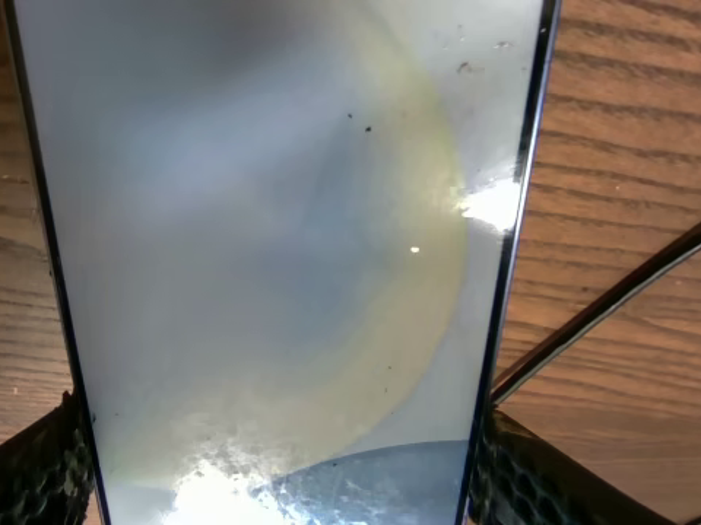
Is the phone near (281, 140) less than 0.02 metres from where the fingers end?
No.

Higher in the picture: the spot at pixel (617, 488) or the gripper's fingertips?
The gripper's fingertips.

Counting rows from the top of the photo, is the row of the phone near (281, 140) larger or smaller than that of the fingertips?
Smaller.

